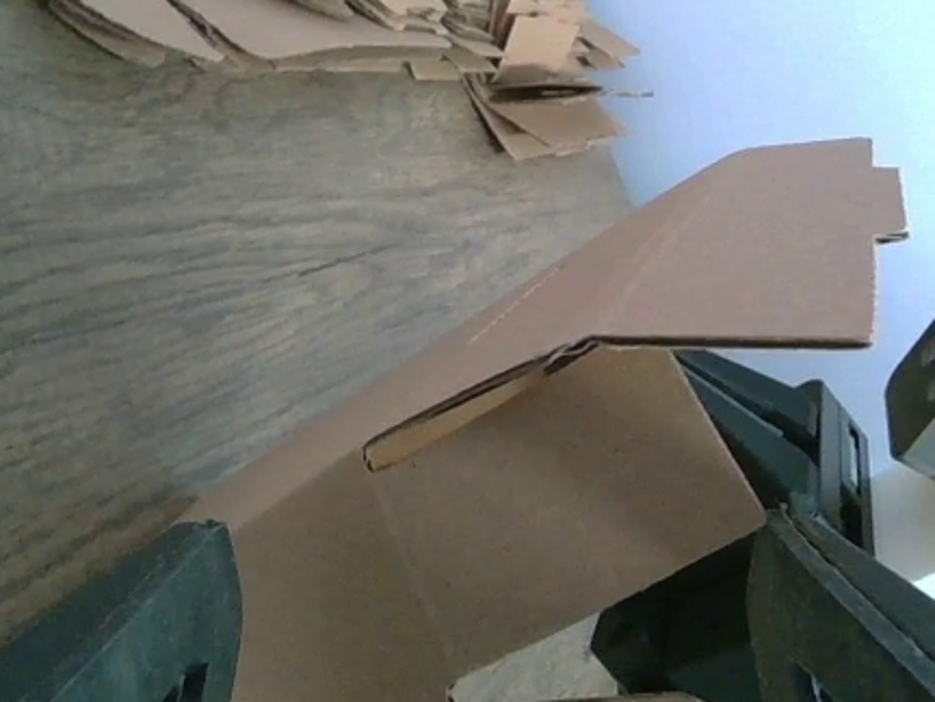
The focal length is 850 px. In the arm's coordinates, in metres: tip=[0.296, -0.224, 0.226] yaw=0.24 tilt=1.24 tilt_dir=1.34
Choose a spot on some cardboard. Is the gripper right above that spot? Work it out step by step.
Cardboard: pixel (535, 469)
Where the gripper would land: left of the picture
Gap right in the picture: about 0.025 m
Gap up in the picture: about 0.022 m
Picture right, in the arm's axes = (cos(yaw), sin(yaw)) = (cos(0.24), sin(0.24)) = (0.971, 0.238)
Picture up, in the arm's axes = (-sin(yaw), cos(yaw)) = (-0.238, 0.971)
Move = gap right * picture right + gap up * picture up = 0.025 * (0.971, 0.238) + 0.022 * (-0.238, 0.971) = (0.019, 0.027) m
New position = tip + move = (0.296, -0.224) + (0.019, 0.027) = (0.315, -0.197) m
Length of the move = sqrt(0.019^2 + 0.027^2) = 0.033 m
Lined up (within 0.02 m)? 0.033 >= 0.02, so no
